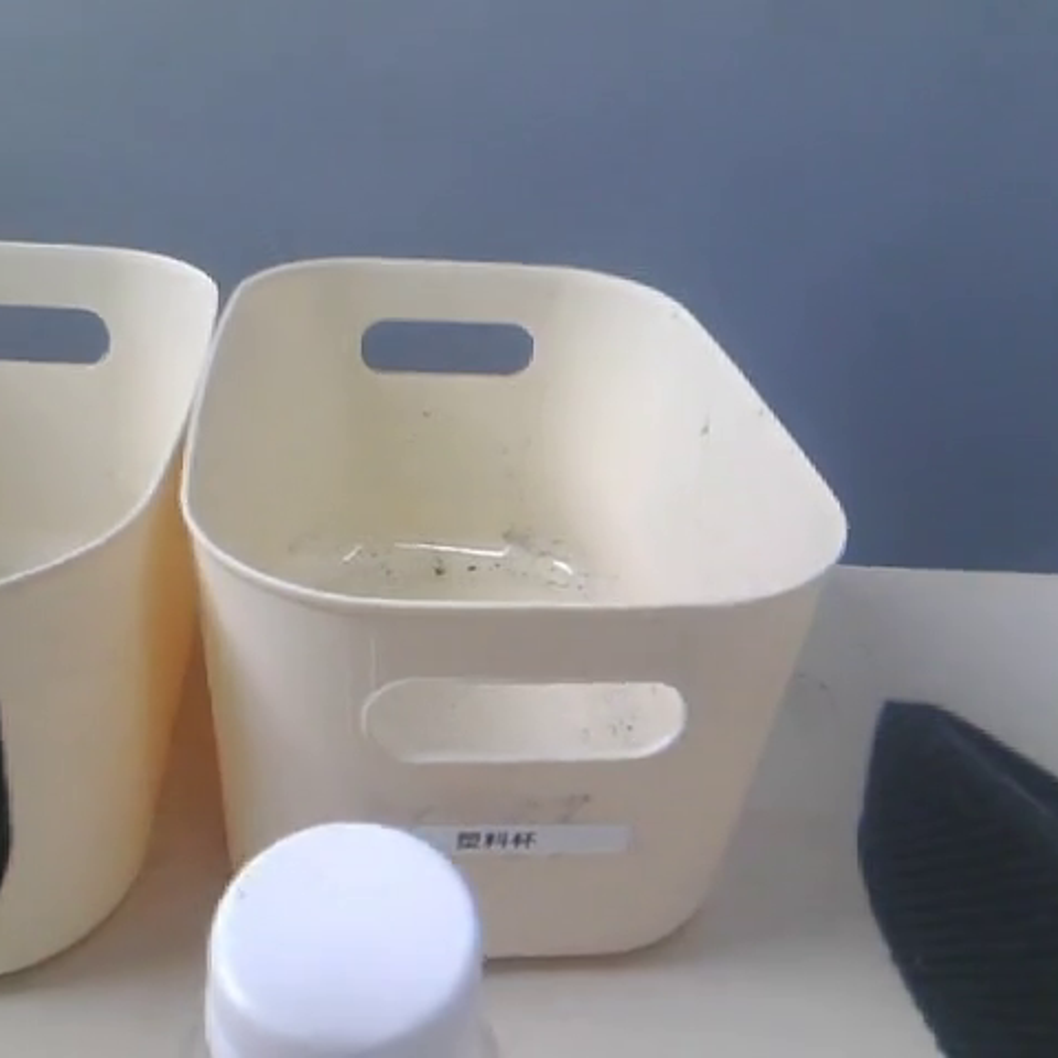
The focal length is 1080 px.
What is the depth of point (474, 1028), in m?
0.155
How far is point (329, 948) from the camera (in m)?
0.152
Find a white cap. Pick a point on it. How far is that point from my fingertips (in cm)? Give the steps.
Where the fingertips would meet: at (443, 771), depth: about 12.0 cm
White cap: at (344, 937), depth: about 15.4 cm
Ahead = object depth - fingertip depth = 15.4 - 12.0 = 3.4 cm
Right of the fingertips: about -1.4 cm
Down from the fingertips: about 3.2 cm
Distance = sqrt(ahead^2 + right^2 + down^2) = sqrt(3.4^2 + (-1.4)^2 + 3.2^2) = 4.9 cm
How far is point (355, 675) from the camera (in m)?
0.254
